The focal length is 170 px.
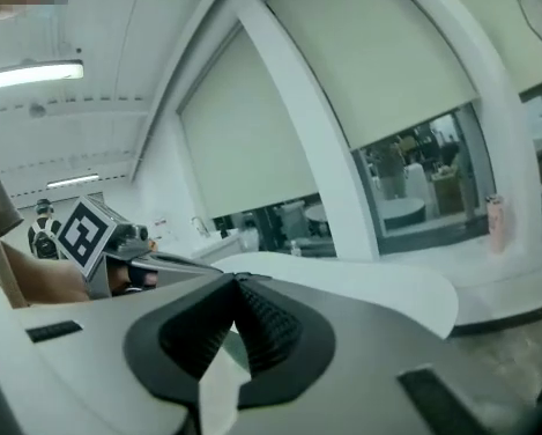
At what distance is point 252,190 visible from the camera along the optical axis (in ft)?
4.954

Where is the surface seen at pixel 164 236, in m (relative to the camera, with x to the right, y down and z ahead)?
(-1.719, 0.366, 2.551)

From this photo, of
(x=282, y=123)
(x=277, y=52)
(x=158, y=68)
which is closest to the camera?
(x=277, y=52)

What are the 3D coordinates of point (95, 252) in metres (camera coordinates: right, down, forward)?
(-0.168, 0.043, 0.120)

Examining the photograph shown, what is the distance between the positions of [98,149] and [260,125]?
3365 millimetres

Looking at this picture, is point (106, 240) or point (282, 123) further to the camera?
point (282, 123)

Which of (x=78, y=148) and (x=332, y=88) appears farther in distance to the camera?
(x=78, y=148)

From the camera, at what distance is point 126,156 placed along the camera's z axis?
2826mm

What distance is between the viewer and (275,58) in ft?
2.763

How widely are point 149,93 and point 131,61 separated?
0.629m

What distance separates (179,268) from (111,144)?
381.3 centimetres

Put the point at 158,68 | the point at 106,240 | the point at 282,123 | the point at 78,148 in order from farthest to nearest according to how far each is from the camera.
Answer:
the point at 78,148, the point at 158,68, the point at 282,123, the point at 106,240

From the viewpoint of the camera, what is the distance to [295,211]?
1.638m

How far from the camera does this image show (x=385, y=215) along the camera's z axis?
1142 mm

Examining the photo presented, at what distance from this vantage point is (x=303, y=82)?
82.8 centimetres

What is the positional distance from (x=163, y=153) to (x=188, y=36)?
5.540ft

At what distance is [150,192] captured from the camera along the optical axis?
312.1 cm

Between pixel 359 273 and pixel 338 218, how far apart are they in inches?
12.64

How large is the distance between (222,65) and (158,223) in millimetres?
2494

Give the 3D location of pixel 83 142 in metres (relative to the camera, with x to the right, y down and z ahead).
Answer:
(-3.174, -1.180, 1.748)

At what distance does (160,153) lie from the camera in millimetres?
2270

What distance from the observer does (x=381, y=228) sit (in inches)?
46.08

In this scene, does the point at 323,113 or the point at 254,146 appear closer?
the point at 323,113
